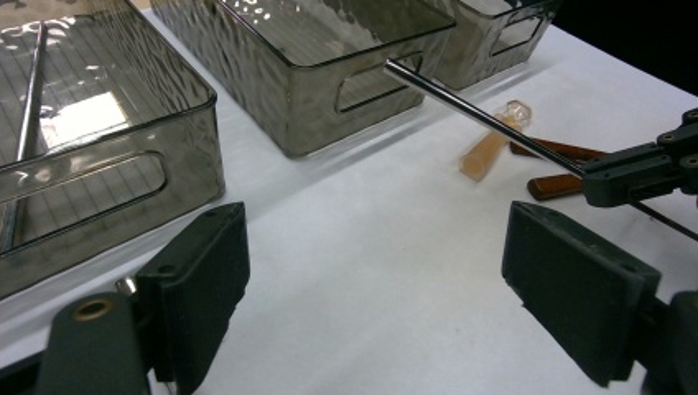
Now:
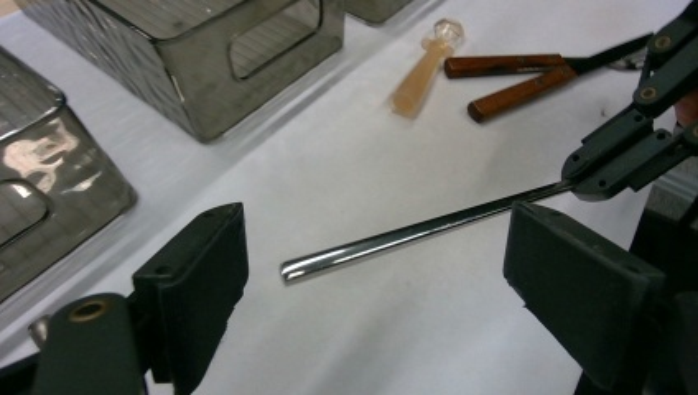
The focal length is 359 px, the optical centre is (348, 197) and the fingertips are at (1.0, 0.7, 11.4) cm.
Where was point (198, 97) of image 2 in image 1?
[301, 118]
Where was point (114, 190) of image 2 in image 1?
[208, 180]
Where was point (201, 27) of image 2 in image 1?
[329, 62]
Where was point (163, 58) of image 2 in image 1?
[290, 80]
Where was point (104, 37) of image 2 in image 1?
[234, 49]
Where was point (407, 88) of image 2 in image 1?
[477, 152]
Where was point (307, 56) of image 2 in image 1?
[393, 105]
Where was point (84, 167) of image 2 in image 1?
[204, 155]
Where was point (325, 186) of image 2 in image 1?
[392, 223]
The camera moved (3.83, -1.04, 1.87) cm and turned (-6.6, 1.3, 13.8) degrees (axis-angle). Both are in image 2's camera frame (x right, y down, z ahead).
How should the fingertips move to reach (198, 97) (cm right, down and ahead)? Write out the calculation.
Match in image 1: (301, 118)
Lens distortion: small
Corrected for the turn = (301, 118) rotated by (6.6, -1.3, -13.8) degrees = (268, 89)
Shift in x = 268 - 198 = 70 px
Pixels from centre = 268 - 348 = -80 px
Depth = (focal length * move right - pixels from centre * move ahead) / shift = (359 * 3.83 - (-80) * 1.87) / 70 = (1374.97 - (-149.6)) / 70 = 1524.57 / 70 = 21.8 cm
Right of the camera = (x - centre x) * depth / focal length = (198 - 348) * 21.8 / 359 = -9.1 cm
Down from the camera = (y - centre y) * depth / focal length = (97 - 197) * 21.8 / 359 = -6.1 cm
From the fingertips = (right, down, depth) - fingertips = (-9.1, -6.1, 21.8) - (1.0, 0.7, 11.4) = (-10.1, -6.8, 10.4) cm
If I closed now, would that point be between the fingertips? no
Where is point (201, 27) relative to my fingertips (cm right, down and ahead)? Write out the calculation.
Match in image 1: (329, 62)
Lens distortion: small
Corrected for the turn = (329, 62) rotated by (6.6, -1.3, -13.8) degrees = (281, 23)
Shift in x = 281 - 201 = 80 px
Pixels from centre = 281 - 348 = -67 px
Depth = (focal length * move right - pixels from centre * move ahead) / shift = (359 * 3.83 - (-67) * 1.87) / 80 = (1374.97 - (-125.29)) / 80 = 1500.26 / 80 = 18.8 cm
Right of the camera = (x - centre x) * depth / focal length = (201 - 348) * 18.8 / 359 = -7.7 cm
Down from the camera = (y - centre y) * depth / focal length = (27 - 197) * 18.8 / 359 = -8.9 cm
From the fingertips = (right, down, depth) - fingertips = (-7.7, -8.9, 18.8) - (1.0, 0.7, 11.4) = (-8.7, -9.6, 7.4) cm
If I closed now, would that point be between the fingertips? no
